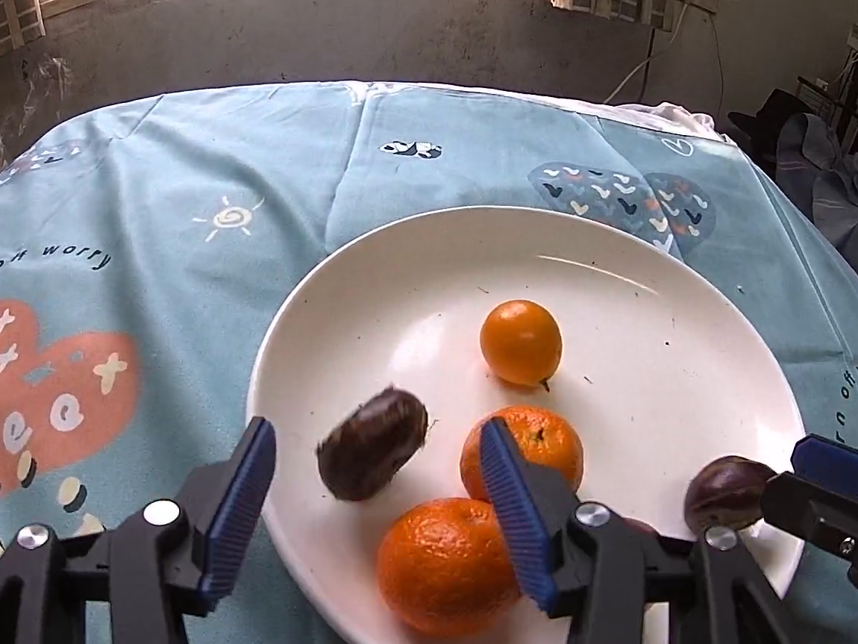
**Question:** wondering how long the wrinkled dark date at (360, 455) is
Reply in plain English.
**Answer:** My estimate is 41 mm.

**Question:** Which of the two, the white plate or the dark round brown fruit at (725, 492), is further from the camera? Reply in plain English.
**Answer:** The white plate is the more distant one.

